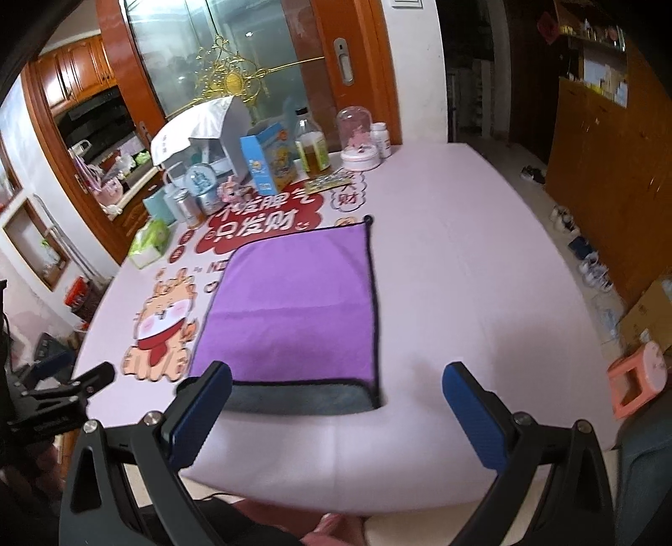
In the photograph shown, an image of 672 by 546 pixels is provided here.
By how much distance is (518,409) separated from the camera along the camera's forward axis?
0.749 ft

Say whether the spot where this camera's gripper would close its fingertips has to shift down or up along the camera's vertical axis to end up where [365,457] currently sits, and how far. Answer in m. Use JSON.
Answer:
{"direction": "down", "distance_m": 0.152}

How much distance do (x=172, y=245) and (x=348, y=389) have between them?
2.055 ft

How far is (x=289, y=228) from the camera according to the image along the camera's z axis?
20.72 inches

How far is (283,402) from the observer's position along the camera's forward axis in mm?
291

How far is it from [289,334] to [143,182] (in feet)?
6.08

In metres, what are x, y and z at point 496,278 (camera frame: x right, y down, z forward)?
(0.251, -0.017, 0.349)

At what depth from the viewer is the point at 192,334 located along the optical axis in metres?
0.40

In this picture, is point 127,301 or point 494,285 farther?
point 127,301

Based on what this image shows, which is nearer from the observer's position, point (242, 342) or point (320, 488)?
point (320, 488)

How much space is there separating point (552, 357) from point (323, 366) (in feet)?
1.05

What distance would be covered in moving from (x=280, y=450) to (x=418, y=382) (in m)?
0.19

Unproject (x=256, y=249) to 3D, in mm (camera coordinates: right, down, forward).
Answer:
(-162, -79, 495)

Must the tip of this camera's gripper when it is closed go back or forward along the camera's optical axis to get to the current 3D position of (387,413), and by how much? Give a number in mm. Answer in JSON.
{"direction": "forward", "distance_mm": 140}

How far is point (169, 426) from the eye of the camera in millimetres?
63

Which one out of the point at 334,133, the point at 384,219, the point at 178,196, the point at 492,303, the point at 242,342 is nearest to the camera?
the point at 492,303

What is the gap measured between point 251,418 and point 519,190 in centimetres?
230.7

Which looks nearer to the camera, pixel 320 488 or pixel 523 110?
pixel 320 488

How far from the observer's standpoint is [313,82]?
60.9 centimetres

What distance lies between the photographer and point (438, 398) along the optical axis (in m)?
0.27

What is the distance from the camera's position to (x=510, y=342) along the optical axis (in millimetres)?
283

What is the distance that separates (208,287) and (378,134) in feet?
1.88

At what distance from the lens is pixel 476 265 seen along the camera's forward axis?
371mm

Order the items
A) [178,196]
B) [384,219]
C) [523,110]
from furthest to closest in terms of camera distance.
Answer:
[523,110] > [178,196] > [384,219]

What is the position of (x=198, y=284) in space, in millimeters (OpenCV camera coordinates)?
(-286, -8, 477)

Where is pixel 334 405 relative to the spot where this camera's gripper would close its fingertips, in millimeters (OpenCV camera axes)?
(-3, 98, 145)

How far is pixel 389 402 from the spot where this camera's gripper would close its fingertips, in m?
0.19
